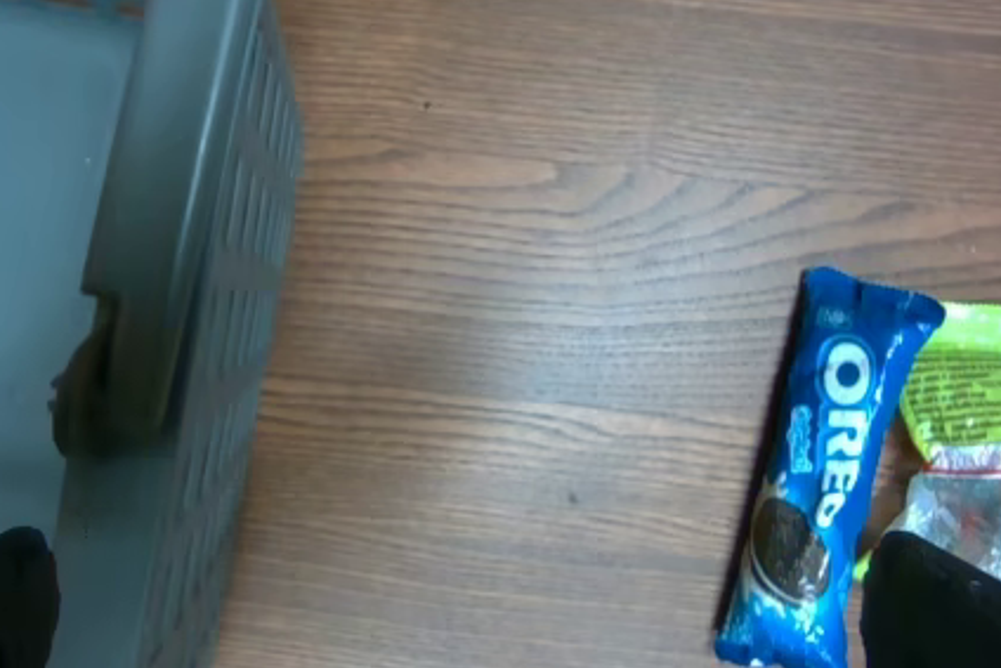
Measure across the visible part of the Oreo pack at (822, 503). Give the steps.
True span ≈ 18.6 cm
Edge pixels: (782, 664), (877, 286)
Span in pixels = √((877 - 782)² + (664 - 286)²) = 390 px
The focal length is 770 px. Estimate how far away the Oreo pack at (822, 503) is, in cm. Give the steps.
Distance from the camera = focal length × true span / span in pixels = 770 × 18.6 / 390 = 36.7 cm
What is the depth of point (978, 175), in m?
0.399
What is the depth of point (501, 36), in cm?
39.4
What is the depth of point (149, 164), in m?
0.121
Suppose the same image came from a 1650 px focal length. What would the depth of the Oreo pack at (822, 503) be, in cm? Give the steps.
Distance from the camera = focal length × true span / span in pixels = 1650 × 18.6 / 390 = 78.7 cm
